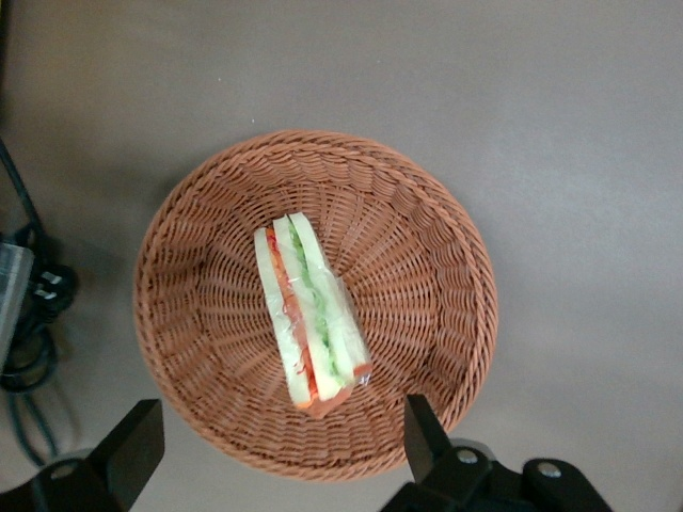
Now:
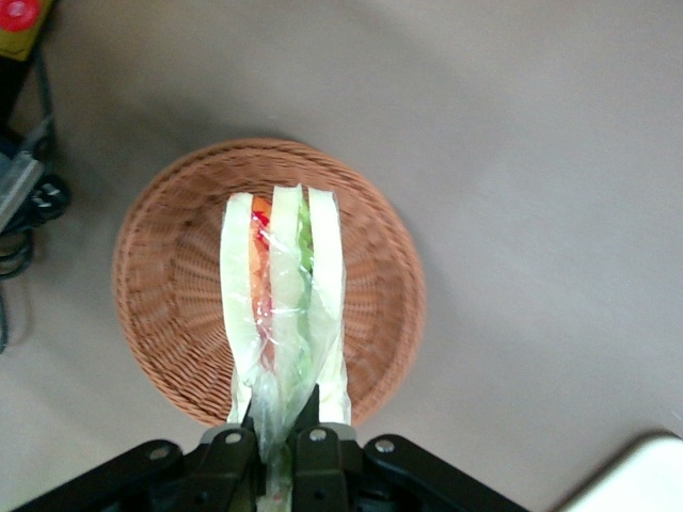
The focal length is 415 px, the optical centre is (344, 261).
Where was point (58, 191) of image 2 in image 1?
[59, 278]
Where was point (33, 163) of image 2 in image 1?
[20, 251]
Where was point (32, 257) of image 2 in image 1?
[56, 357]
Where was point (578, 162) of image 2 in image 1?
[605, 43]
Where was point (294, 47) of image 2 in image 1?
[250, 38]
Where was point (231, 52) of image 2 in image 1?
[187, 69]
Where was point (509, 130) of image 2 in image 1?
[513, 38]
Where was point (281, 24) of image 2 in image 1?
[229, 19]
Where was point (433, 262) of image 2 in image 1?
[479, 214]
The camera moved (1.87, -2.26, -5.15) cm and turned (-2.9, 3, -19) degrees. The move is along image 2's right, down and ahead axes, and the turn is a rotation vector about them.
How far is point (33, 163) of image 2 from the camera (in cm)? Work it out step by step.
Same point in image 1: (20, 251)
Lens distortion: small
With the camera's turn undone = (20, 251) rotated by (2.9, -3, 19) degrees = (7, 115)
Disparity in y = 115 - 163 = -48 px
Pixels from centre = 115 - 261 = -146 px
Depth = (focal length * move down - pixels from centre * move ahead) / disparity = (415 * (-2.26) - (-146) * (-5.15)) / (-48) = (-937.9 - 751.9) / (-48) = -1689.8 / (-48) = 35.2 cm
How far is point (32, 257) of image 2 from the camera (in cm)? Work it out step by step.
Same point in image 1: (56, 357)
Lens distortion: small
With the camera's turn undone = (56, 357) rotated by (2.9, -3, 19) degrees = (11, 233)
Disparity in y = 233 - 257 = -24 px
Pixels from centre = 233 - 261 = -28 px
Depth = (focal length * move down - pixels from centre * move ahead) / disparity = (415 * (-2.26) - (-28) * (-5.15)) / (-24) = (-937.9 - 144.2) / (-24) = -1082.1 / (-24) = 45.1 cm
